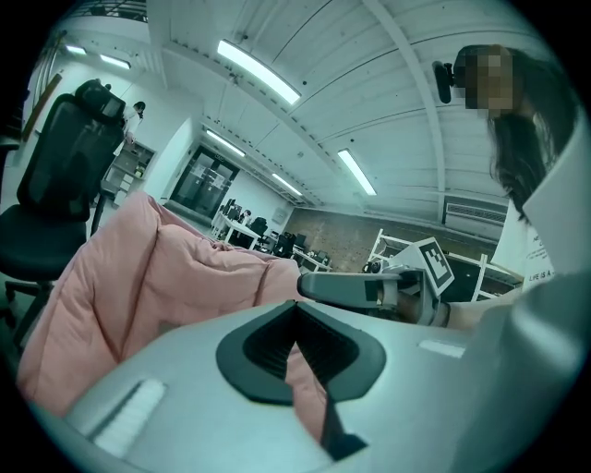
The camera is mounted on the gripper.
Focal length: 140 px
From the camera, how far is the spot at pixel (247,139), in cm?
approx. 339.3 cm

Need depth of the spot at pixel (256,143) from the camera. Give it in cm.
approx. 346.6 cm

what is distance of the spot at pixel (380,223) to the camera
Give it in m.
approx. 3.570 m

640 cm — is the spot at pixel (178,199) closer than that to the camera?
yes

